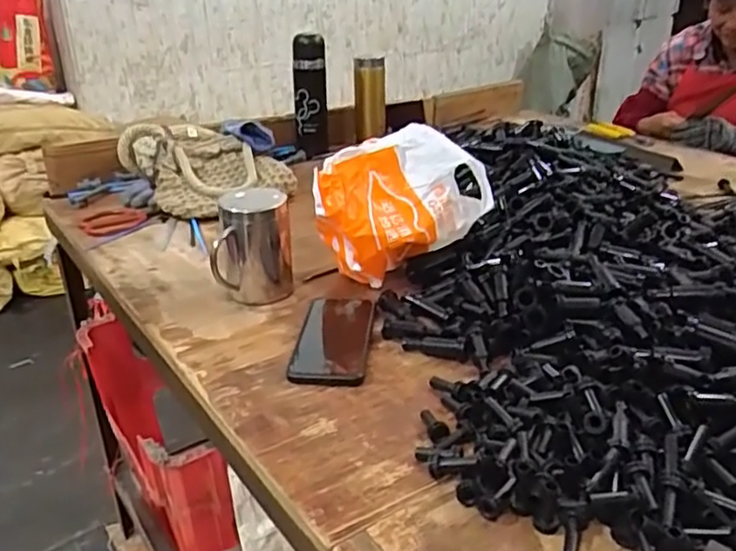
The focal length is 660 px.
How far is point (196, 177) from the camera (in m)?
1.042
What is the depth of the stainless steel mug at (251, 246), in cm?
79.0
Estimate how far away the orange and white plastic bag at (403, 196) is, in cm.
80.6
